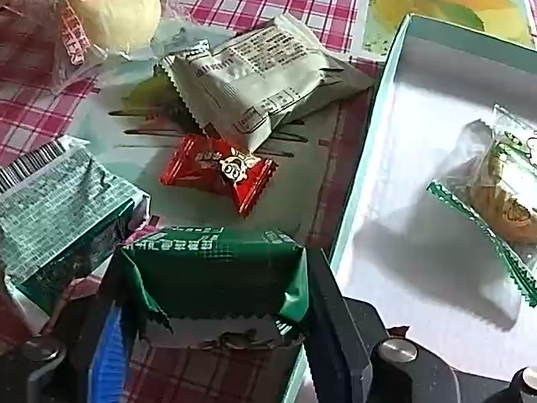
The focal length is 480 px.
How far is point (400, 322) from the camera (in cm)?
15.8
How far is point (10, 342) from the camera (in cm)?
16.5
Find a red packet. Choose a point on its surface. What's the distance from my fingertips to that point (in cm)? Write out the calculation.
Where the fingertips would meet: at (216, 264), depth ≈ 12.9 cm
Red packet: at (206, 165), depth ≈ 19.8 cm
Ahead = object depth - fingertip depth = 19.8 - 12.9 = 6.9 cm
Right of the fingertips ≈ -0.3 cm
Down from the fingertips ≈ -2.3 cm
Total distance = √(ahead² + right² + down²) = √(6.9² + (-0.3)² + (-2.3)²) = 7.3 cm
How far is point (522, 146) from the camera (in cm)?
17.8
